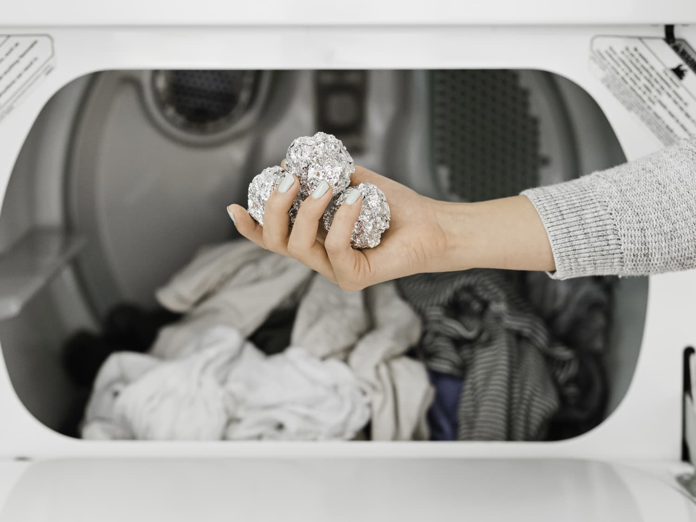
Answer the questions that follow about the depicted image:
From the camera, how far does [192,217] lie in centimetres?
119

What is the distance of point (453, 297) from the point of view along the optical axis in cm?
108

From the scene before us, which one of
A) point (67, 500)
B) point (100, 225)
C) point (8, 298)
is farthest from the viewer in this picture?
point (100, 225)

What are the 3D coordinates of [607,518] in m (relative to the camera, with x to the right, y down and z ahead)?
(0.26, 0.26, 0.57)

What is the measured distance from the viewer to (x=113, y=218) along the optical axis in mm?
1088

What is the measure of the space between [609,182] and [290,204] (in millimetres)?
321

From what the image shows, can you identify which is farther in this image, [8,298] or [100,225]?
[100,225]

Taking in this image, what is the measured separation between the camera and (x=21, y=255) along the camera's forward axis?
34.5 inches

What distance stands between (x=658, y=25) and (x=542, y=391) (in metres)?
0.56

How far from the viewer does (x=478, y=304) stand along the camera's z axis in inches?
41.2

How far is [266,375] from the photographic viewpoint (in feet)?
2.91

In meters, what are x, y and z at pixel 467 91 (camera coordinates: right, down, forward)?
(0.23, -0.33, 1.10)

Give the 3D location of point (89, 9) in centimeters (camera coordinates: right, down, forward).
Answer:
(-27, -27, 59)

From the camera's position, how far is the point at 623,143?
0.65m

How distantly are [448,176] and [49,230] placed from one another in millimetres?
765

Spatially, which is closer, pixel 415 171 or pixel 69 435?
pixel 69 435

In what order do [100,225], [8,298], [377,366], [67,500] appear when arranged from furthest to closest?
[100,225] > [377,366] > [8,298] > [67,500]

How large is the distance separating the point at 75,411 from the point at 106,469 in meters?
0.35

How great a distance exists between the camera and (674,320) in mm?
664

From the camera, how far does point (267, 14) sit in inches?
23.3

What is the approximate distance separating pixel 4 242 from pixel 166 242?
38 centimetres

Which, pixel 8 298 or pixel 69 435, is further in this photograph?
pixel 69 435

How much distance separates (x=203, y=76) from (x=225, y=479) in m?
0.78
